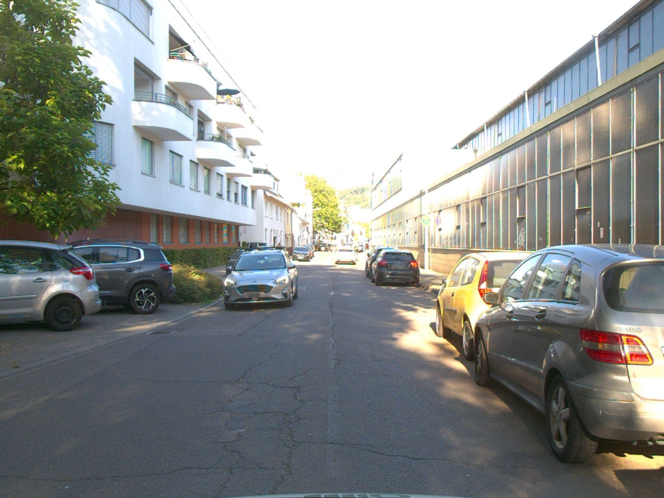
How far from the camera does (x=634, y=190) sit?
12.9 metres

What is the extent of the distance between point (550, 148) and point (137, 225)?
21741 mm

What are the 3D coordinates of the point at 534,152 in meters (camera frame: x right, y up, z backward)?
(5.88, 2.68, -19.55)

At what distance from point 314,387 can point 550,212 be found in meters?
12.3

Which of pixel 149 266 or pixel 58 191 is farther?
pixel 58 191

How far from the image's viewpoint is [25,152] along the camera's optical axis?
69.4 feet

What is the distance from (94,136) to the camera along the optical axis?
68.4 feet

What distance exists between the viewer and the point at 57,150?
18.4 metres

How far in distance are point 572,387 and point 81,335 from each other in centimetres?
1015

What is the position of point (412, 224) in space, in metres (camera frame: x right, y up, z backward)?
(5.72, 1.67, -47.78)

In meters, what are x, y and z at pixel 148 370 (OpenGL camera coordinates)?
(-2.41, -1.52, -8.77)

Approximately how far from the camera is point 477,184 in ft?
88.1

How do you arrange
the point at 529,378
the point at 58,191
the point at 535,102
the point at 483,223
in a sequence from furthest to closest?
the point at 535,102
the point at 483,223
the point at 58,191
the point at 529,378

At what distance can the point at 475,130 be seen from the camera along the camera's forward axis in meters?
51.4

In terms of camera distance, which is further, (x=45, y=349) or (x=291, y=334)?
(x=291, y=334)

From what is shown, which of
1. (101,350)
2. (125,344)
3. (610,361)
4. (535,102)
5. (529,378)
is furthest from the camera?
(535,102)

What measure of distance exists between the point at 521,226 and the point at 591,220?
18.1ft

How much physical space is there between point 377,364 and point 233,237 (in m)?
49.0

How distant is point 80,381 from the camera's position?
8.24 metres

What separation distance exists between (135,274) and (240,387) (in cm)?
904

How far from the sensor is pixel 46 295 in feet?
41.4

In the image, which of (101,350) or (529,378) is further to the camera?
(101,350)

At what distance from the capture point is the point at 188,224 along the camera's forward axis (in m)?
42.9
